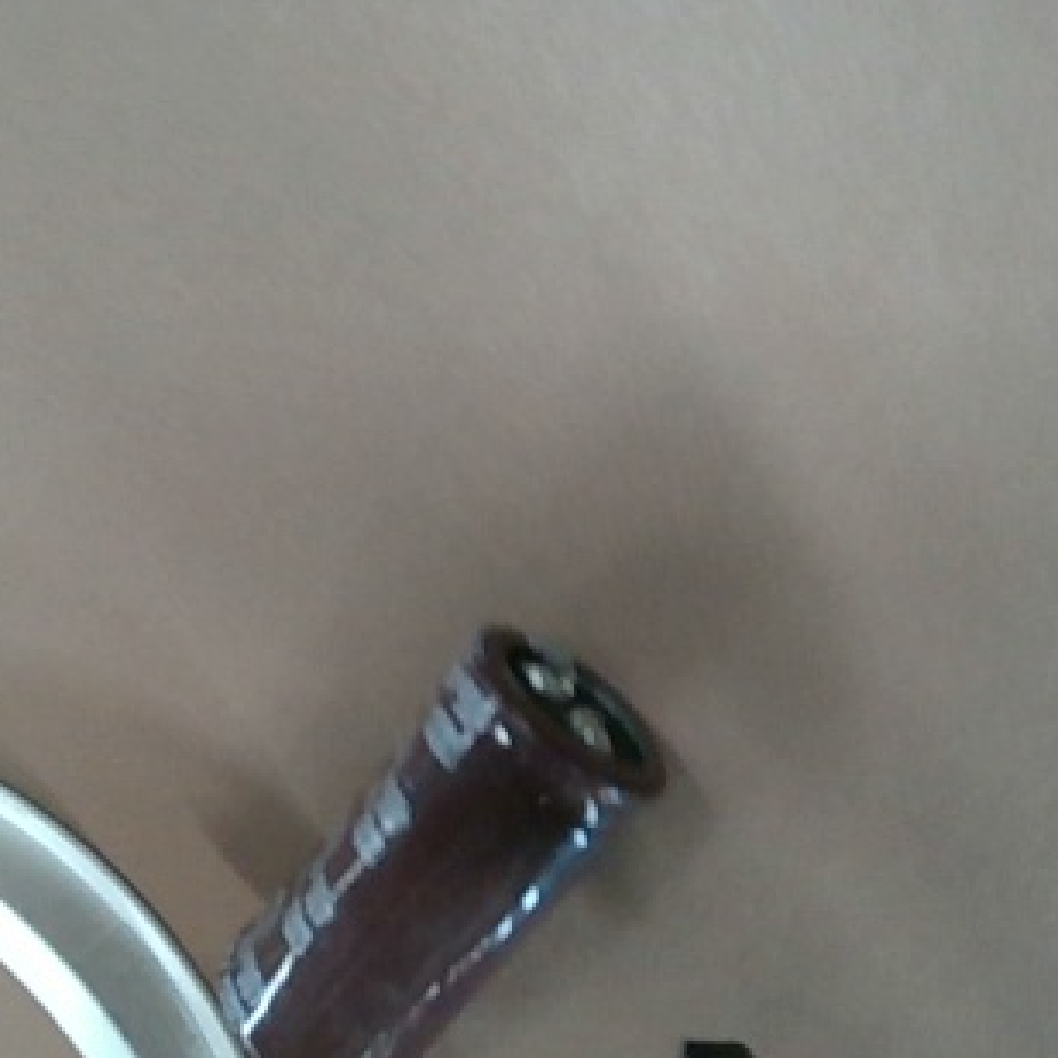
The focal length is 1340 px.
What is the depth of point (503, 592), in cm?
17.8
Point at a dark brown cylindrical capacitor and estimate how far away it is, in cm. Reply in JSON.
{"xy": [448, 870], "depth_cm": 15.9}
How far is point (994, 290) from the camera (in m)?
0.151
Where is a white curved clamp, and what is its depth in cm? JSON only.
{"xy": [5, 884], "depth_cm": 19.1}
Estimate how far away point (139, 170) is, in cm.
18.1
